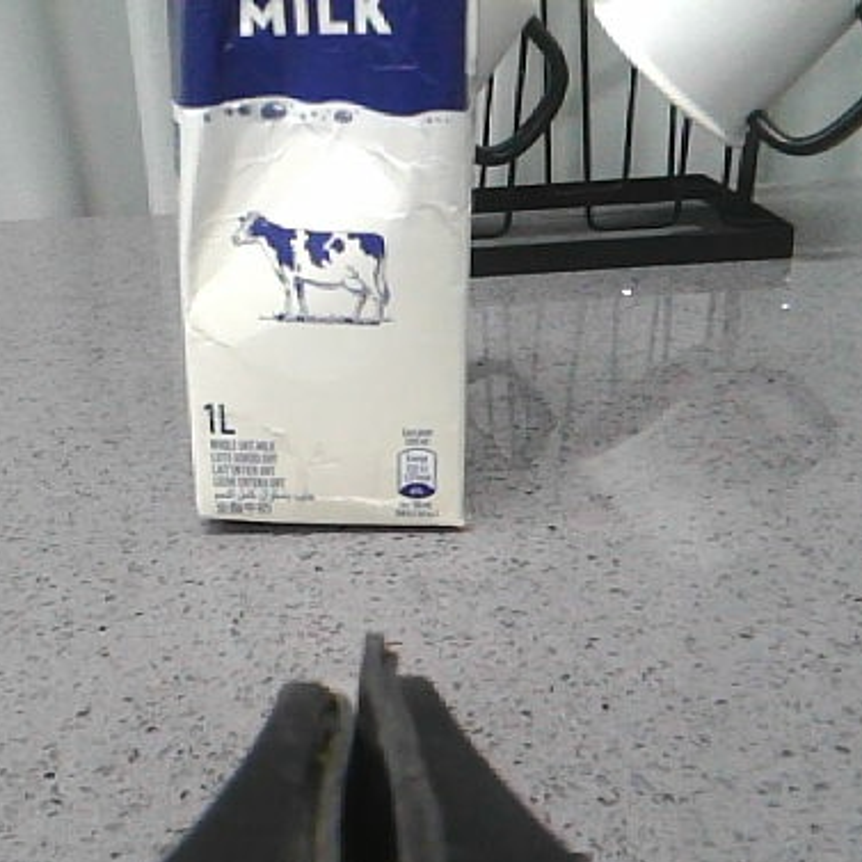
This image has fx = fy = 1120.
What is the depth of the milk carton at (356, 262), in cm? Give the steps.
Real span ≈ 7.1 cm
Endpoints: (181, 262), (467, 262)
Apparent span = 467 - 181 = 286 px
Depth = focal length · real span / apparent span = 1120 · 7.1 / 286 = 27.8 cm
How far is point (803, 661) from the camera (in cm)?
25.0
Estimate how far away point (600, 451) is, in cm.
35.3
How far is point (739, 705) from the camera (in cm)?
23.7
